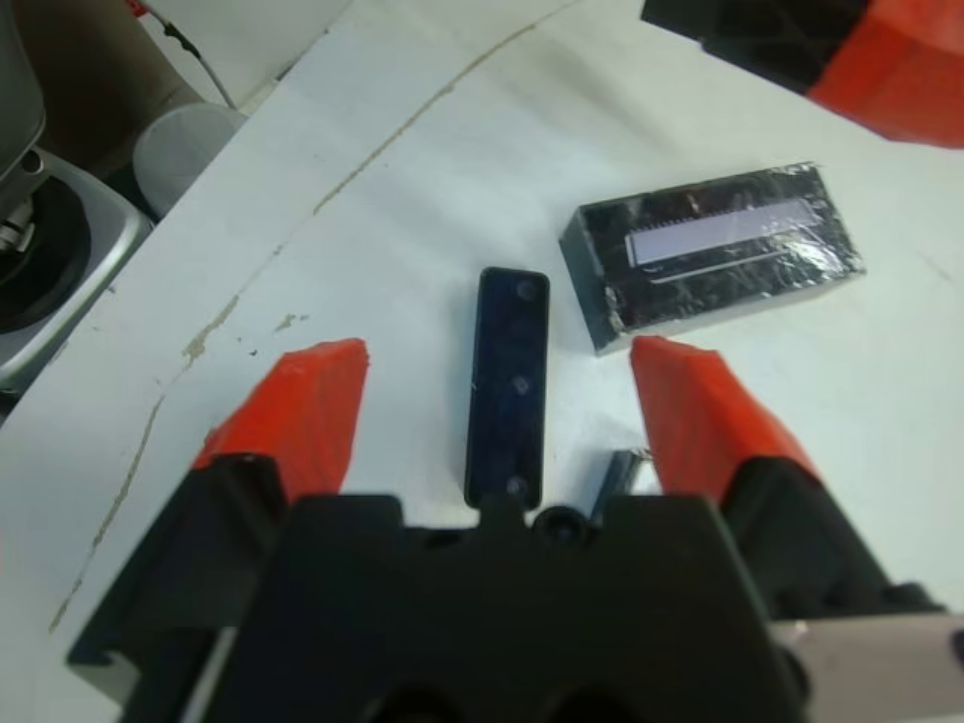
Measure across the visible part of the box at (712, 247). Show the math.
Physical span ≈ 11.3 cm
Edges: (574, 284), (837, 215)
Span in the image = √((837 - 574)² + (284 - 215)²) = 272 px
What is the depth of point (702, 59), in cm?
22.2
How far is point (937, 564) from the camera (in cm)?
18.9
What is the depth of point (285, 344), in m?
0.168
